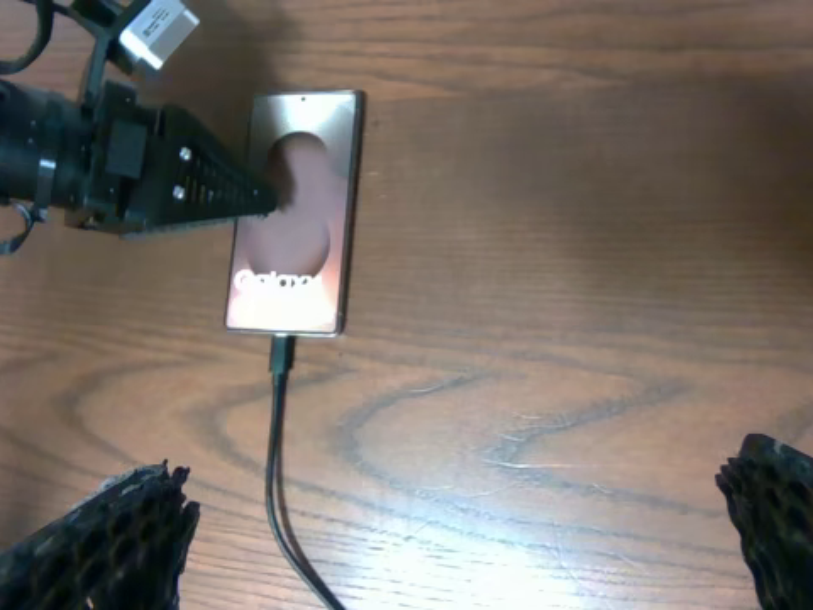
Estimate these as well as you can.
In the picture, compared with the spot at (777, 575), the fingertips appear higher.
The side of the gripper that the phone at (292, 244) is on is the left.
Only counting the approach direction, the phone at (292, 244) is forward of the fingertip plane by 27 cm.
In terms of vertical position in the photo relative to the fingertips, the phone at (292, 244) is further up.
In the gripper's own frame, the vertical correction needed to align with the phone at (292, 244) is 4 cm down.
